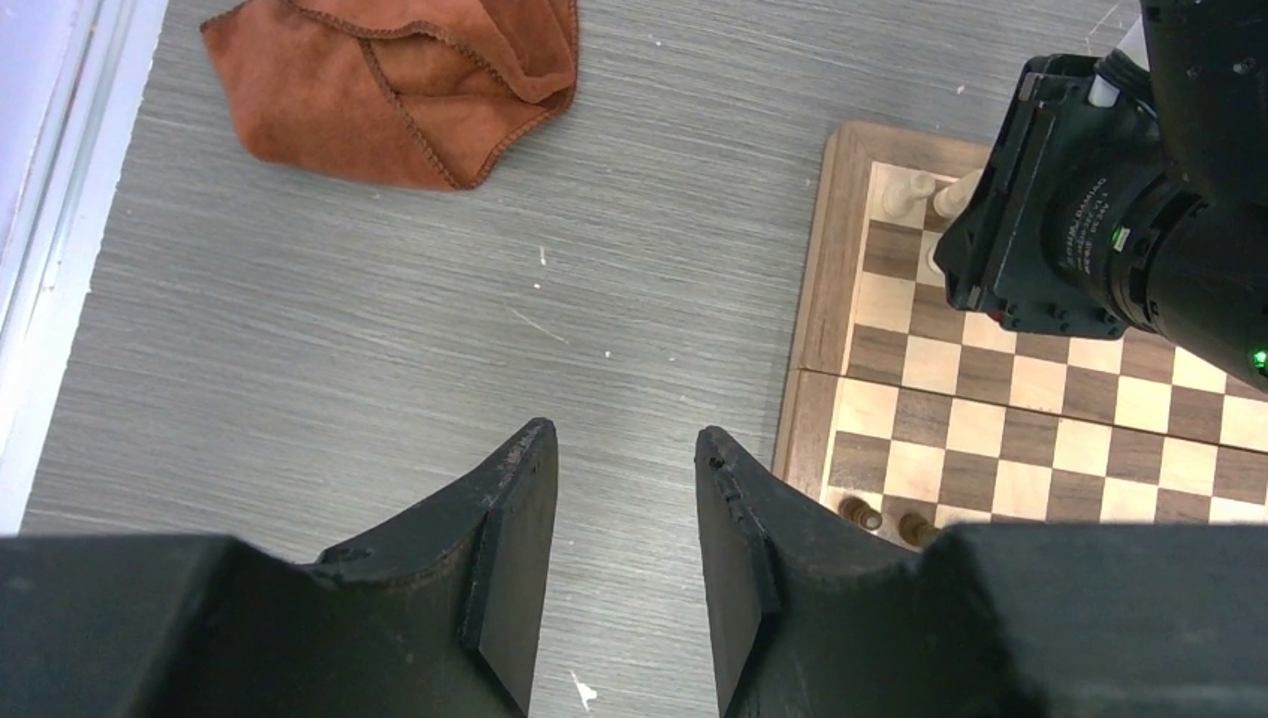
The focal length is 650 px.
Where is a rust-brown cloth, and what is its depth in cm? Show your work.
Position in the image: (404, 75)
Endpoints: (226, 95), (573, 95)
Apparent size = 573 - 226 = 347 px
Real size ~ 18.9 cm
Distance from the camera = focal length * real size / apparent size = 650 * 18.9 / 347 = 35.4 cm
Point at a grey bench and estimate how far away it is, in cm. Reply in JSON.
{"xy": [299, 374], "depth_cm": 36.1}
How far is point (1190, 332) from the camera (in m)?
0.18
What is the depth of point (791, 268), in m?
0.38
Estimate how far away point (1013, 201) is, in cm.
23.9
